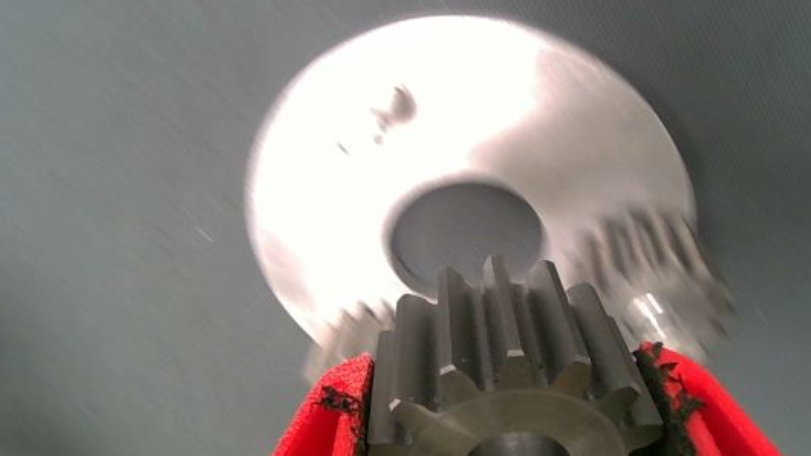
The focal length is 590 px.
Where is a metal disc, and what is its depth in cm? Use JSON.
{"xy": [421, 106], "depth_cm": 16.9}
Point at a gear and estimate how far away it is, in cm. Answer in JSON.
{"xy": [513, 407], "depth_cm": 7.7}
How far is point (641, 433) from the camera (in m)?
0.079
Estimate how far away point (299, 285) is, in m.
0.198
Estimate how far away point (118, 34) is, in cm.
17.0
